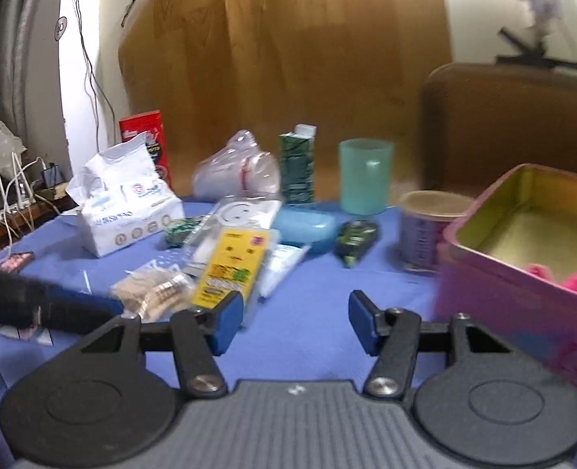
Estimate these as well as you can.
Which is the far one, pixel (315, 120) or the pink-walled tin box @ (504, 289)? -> pixel (315, 120)
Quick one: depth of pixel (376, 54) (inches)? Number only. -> 16.2
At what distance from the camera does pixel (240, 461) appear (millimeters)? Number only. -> 36
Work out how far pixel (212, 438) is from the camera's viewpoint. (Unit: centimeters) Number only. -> 4.1
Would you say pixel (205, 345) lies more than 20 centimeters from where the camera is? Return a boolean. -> false
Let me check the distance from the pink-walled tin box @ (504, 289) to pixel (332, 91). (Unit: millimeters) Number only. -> 442
